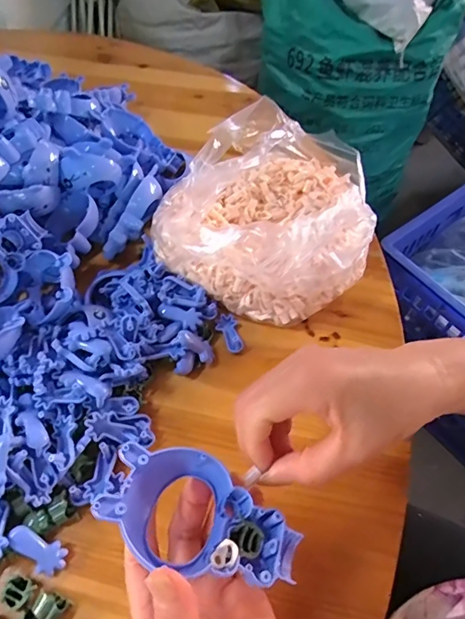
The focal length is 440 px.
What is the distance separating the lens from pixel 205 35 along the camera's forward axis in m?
1.09

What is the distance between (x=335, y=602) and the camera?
0.910ft

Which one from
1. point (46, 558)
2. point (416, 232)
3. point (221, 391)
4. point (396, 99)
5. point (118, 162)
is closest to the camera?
point (46, 558)

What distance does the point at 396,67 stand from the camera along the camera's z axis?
836mm

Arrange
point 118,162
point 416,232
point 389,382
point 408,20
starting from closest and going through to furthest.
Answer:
1. point 389,382
2. point 118,162
3. point 408,20
4. point 416,232

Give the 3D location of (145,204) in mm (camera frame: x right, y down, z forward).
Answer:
(-86, -103, 429)

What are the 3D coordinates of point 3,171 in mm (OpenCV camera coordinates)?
(-201, -122, 387)

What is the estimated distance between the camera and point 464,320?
83.0 centimetres

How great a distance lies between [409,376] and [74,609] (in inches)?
9.89

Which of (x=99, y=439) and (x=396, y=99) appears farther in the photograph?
(x=396, y=99)

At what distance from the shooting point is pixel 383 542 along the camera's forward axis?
29.3 cm

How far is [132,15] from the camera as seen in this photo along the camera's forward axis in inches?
45.26

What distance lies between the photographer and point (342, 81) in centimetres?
85.4

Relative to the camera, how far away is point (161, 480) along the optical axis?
0.782ft

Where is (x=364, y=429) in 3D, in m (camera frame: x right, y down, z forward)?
(0.068, 0.062, 0.227)

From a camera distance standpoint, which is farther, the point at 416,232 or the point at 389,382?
the point at 416,232

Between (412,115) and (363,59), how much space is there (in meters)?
0.16

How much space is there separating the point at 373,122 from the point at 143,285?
73.7 centimetres

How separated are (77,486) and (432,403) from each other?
9.37 inches

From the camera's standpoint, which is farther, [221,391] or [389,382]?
[221,391]

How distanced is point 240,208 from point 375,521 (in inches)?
11.78

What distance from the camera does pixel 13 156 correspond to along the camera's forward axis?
1.263ft

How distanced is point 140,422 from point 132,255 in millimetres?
182
